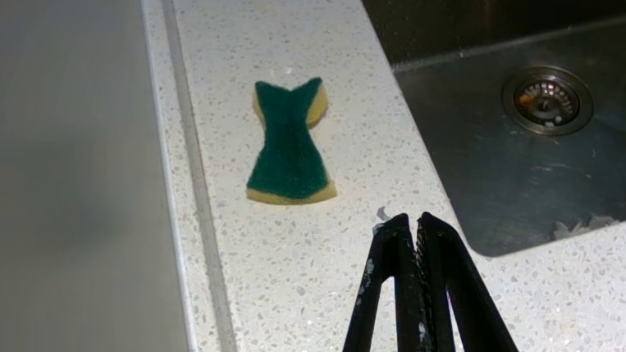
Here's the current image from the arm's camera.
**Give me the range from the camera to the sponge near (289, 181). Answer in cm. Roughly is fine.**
The camera is separated from the sponge near (289, 181) by 35 centimetres.

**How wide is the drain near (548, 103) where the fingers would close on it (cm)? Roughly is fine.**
The span of the drain near (548, 103) from edge to edge is 11 centimetres.

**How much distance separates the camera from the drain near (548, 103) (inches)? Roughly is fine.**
Along the camera's viewing axis, the drain near (548, 103) is 26 inches out.

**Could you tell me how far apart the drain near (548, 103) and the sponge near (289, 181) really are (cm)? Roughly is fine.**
From the drain near (548, 103) to the sponge near (289, 181) it is 45 centimetres.

